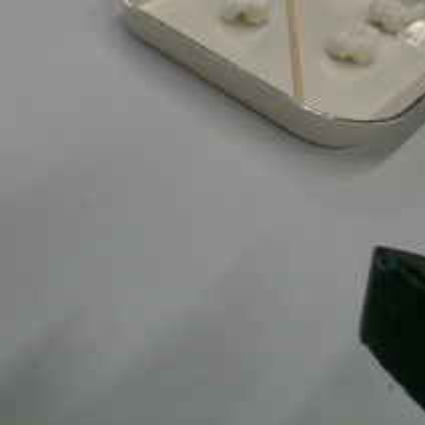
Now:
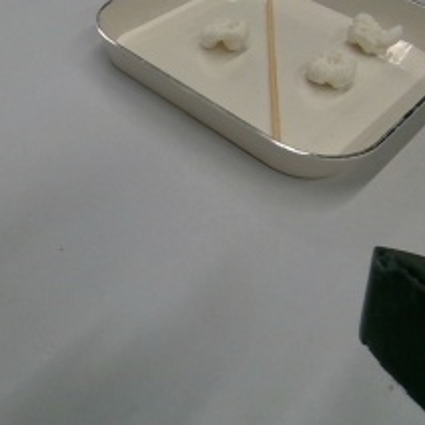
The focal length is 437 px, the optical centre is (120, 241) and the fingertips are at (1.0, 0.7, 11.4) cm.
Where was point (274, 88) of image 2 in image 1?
[296, 60]
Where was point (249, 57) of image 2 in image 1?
[270, 30]
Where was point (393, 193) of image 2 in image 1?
[419, 164]
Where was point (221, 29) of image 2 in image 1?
[243, 1]
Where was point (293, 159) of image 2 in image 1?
[319, 124]
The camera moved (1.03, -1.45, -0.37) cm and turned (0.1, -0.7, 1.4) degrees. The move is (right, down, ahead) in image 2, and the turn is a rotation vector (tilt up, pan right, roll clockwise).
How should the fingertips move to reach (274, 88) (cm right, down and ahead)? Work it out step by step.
Same point in image 1: (296, 60)
Lens distortion: small
Without the rotation = (296, 60) rotated by (-0.1, 0.7, -1.4) degrees = (298, 56)
Shift in y = 56 - 88 = -32 px
Pixels from centre = 56 - 241 = -185 px
Depth = (focal length * move down - pixels from centre * move ahead) / shift = (437 * (-1.45) - (-185) * (-0.37)) / (-32) = (-633.65 - 68.45) / (-32) = -702.1 / (-32) = 21.9 cm
Right of the camera = (x - centre x) * depth / focal length = (274 - 120) * 21.9 / 437 = 7.7 cm
Down from the camera = (y - centre y) * depth / focal length = (88 - 241) * 21.9 / 437 = -7.7 cm
From the fingertips = (right, down, depth) - fingertips = (7.7, -7.7, 21.9) - (1.0, 0.7, 11.4) = (6.7, -8.4, 10.5) cm
If I closed now, would that point be between the fingertips? no
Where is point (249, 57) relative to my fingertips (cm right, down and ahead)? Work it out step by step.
Same point in image 1: (270, 30)
Lens distortion: small
Without the rotation = (270, 30) rotated by (-0.1, 0.7, -1.4) degrees = (271, 26)
Shift in y = 26 - 57 = -31 px
Pixels from centre = 26 - 241 = -215 px
Depth = (focal length * move down - pixels from centre * move ahead) / shift = (437 * (-1.45) - (-215) * (-0.37)) / (-31) = (-633.65 - 79.55) / (-31) = -713.2 / (-31) = 23.0 cm
Right of the camera = (x - centre x) * depth / focal length = (249 - 120) * 23.0 / 437 = 6.8 cm
Down from the camera = (y - centre y) * depth / focal length = (57 - 241) * 23.0 / 437 = -9.7 cm
From the fingertips = (right, down, depth) - fingertips = (6.8, -9.7, 23.0) - (1.0, 0.7, 11.4) = (5.8, -10.4, 11.6) cm
If I closed now, would that point be between the fingertips? no
